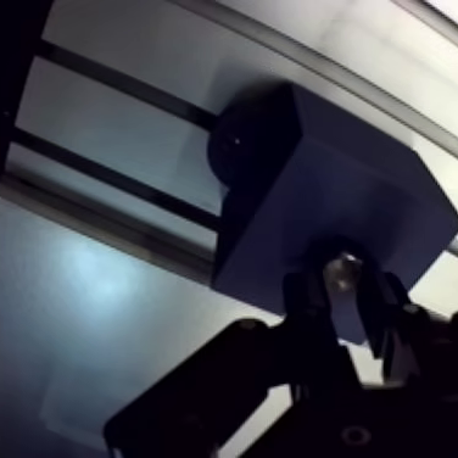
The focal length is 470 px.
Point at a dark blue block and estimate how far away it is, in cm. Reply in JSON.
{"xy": [329, 182], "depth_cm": 16.4}
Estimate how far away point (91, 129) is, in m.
0.223
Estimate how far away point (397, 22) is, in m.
0.198
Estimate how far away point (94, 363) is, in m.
0.290
